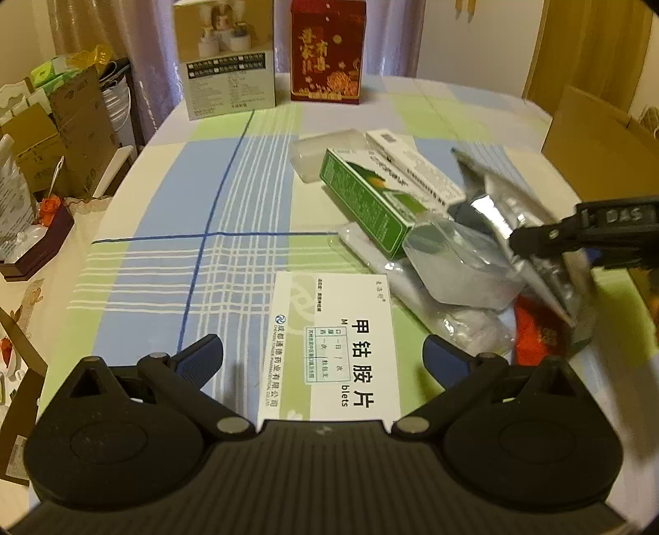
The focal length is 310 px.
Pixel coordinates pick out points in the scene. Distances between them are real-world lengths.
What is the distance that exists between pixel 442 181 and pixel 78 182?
102.3 cm

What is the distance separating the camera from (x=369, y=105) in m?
0.422

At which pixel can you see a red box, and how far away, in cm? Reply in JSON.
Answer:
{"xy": [327, 53], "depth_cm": 36.0}

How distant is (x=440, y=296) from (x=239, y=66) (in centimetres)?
37.9

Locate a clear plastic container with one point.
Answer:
[307, 157]

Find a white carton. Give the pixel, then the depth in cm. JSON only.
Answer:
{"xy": [226, 61], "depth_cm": 33.3}

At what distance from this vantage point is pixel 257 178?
11.56 inches

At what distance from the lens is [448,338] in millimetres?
171

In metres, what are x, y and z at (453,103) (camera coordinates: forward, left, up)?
(0.469, -0.236, 0.290)

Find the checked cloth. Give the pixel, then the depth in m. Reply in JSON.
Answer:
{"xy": [185, 205], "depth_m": 0.266}

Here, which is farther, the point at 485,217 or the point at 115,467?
the point at 485,217

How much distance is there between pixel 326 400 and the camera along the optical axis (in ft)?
0.452

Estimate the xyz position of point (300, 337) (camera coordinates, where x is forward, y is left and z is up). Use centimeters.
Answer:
(16.0, 1.3, -4.0)

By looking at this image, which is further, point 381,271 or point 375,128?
point 375,128

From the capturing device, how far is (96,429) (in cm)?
4.5

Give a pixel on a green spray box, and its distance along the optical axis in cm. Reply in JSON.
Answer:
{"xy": [366, 197], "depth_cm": 22.5}

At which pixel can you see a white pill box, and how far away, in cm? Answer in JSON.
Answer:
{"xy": [333, 350], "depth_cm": 15.5}

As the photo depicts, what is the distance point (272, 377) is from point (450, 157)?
32.1 centimetres

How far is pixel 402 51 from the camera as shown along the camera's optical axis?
3.804 feet

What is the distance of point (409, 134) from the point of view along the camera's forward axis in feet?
1.205

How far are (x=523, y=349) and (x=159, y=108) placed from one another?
1.635 meters

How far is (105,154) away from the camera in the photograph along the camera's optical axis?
2.972ft
